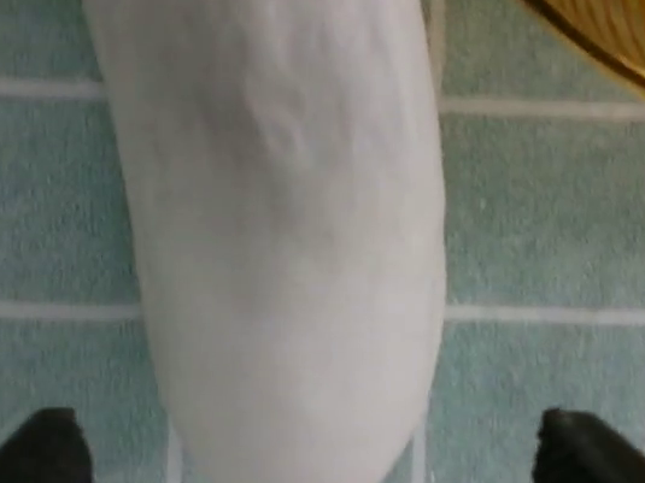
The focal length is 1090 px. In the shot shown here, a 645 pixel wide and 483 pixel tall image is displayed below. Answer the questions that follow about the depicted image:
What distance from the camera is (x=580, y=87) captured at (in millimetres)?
207

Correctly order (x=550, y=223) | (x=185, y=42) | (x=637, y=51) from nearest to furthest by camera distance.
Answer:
(x=185, y=42) < (x=637, y=51) < (x=550, y=223)

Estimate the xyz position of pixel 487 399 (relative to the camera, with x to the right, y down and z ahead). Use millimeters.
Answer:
(32, 31, 212)

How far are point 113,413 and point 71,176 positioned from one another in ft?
0.146

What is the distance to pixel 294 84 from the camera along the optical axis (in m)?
0.148

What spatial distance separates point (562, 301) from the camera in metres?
0.212

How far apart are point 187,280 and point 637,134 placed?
9.9cm

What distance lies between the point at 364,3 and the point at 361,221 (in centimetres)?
3.1

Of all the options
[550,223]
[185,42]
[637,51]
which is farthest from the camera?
[550,223]

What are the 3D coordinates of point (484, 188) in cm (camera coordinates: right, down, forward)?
(3.1, -1.0, 20.7)

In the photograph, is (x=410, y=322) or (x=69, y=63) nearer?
(x=410, y=322)

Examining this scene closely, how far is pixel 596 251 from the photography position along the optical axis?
0.694 feet

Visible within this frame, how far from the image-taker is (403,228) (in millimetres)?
157

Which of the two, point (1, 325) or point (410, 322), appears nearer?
point (410, 322)

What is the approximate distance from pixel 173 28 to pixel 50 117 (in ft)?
0.171

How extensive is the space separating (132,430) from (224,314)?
57 mm

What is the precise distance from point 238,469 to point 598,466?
79 mm

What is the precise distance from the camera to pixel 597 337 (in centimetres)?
21.4

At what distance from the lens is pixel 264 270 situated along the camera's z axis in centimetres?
15.2

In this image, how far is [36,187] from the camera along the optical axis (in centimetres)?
19.3

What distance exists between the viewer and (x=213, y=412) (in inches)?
6.45

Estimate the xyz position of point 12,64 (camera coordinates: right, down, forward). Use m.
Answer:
(-0.055, -0.031, 0.190)

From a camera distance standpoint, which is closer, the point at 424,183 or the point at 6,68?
the point at 424,183
